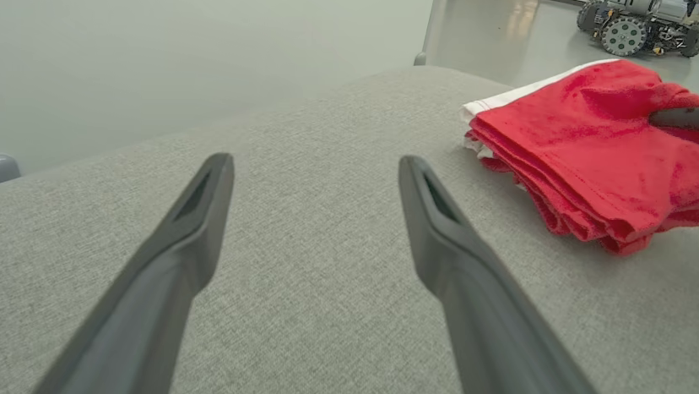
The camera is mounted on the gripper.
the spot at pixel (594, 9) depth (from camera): 264 centimeters
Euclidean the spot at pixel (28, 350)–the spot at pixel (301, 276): 13 centimeters
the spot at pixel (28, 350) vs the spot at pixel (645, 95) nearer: The spot at pixel (28, 350)
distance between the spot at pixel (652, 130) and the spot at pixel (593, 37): 287 centimeters
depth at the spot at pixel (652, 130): 31 centimeters
